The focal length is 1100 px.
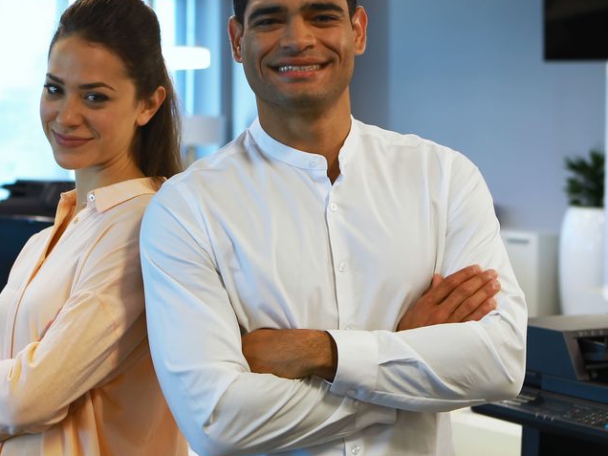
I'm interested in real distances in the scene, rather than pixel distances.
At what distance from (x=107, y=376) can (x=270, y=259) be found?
0.36 m

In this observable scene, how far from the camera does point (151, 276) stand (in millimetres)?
1648

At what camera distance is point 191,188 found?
1.69 metres

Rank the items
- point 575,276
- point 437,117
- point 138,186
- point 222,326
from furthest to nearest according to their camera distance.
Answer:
point 437,117 → point 575,276 → point 138,186 → point 222,326

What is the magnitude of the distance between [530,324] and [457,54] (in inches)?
352

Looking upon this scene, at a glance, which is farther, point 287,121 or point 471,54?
point 471,54

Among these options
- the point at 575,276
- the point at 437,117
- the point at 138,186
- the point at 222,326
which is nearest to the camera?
the point at 222,326

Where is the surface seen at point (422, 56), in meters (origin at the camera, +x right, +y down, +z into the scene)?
(1.20, -1.74, 11.30)

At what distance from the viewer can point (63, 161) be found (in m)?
1.88

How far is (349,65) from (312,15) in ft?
0.31

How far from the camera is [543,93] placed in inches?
411

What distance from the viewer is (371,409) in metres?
1.64

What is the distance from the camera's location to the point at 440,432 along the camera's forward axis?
5.75 feet

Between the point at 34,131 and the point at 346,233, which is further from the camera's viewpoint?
the point at 34,131

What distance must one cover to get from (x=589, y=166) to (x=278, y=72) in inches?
334

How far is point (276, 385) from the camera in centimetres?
157

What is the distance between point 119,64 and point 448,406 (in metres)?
0.79

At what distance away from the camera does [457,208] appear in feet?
5.75

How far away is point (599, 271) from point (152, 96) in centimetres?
779

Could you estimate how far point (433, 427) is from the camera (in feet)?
5.69

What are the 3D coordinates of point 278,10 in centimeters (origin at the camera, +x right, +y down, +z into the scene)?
(-4, -33, 168)

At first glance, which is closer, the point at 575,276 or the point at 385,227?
the point at 385,227

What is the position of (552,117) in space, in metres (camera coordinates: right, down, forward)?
(2.31, -1.03, 10.40)
